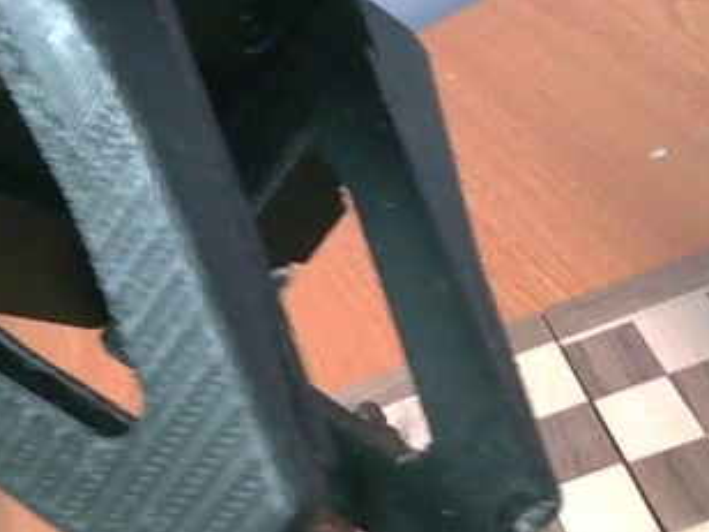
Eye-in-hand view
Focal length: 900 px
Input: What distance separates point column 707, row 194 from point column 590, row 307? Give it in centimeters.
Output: 10.5 cm
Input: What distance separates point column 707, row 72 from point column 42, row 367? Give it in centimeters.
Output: 49.9 cm
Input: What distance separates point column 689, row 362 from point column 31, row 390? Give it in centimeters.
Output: 31.9 cm
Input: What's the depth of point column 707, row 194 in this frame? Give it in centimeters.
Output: 45.1 cm
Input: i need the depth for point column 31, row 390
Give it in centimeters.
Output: 7.5 cm
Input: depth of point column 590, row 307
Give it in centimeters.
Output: 38.8 cm
